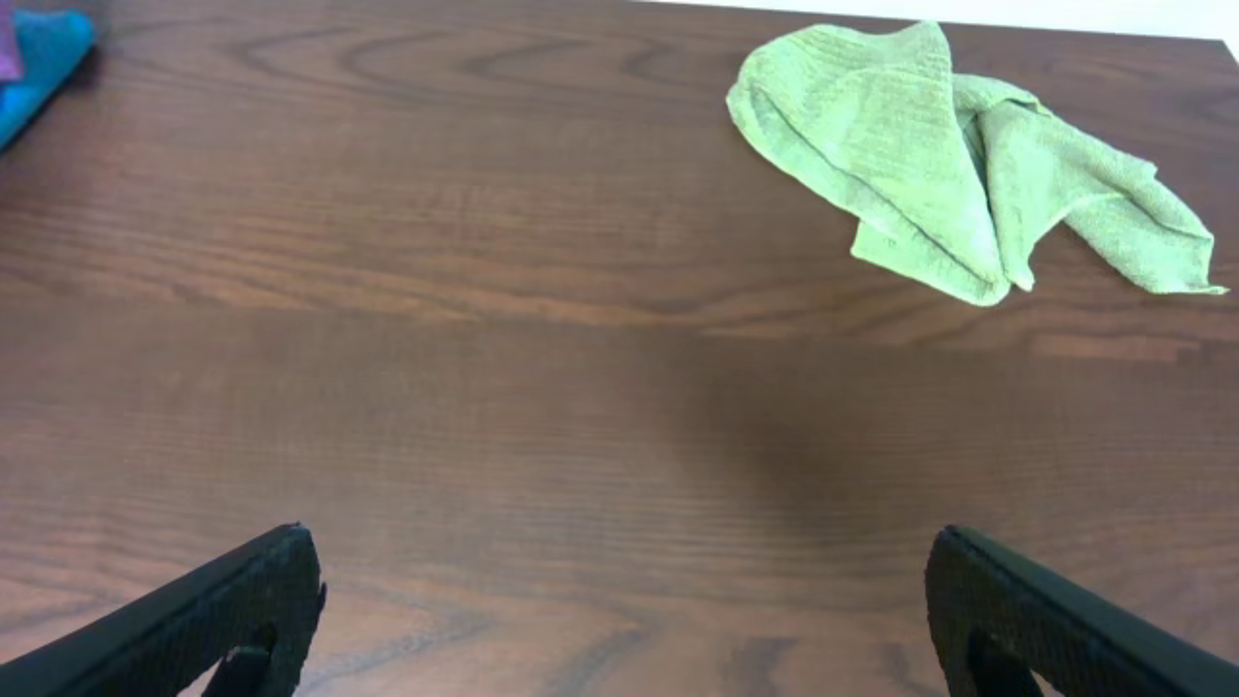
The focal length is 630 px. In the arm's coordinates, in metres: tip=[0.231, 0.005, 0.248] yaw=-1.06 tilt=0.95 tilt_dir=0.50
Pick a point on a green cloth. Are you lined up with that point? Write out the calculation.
Green cloth: at (932, 148)
Where the gripper would land, going straight down: (602, 667)
Error right in the image ~ 0.217 m
Error up in the image ~ 0.314 m
Image right, in the arm's axes = (cos(yaw), sin(yaw)) = (cos(-1.06), sin(-1.06)) = (0.489, -0.872)
Image up, in the arm's axes = (-sin(yaw), cos(yaw)) = (0.872, 0.489)
Move = error right * image right + error up * image up = 0.217 * (0.489, -0.872) + 0.314 * (0.872, 0.489) = (0.380, -0.036) m
New position = tip + move = (0.231, 0.005) + (0.380, -0.036) = (0.611, -0.031) m
Distance to move = sqrt(0.380**2 + (-0.036)**2) = 0.382 m
Lined up (within 0.02 m)? 0.382 >= 0.02, so no
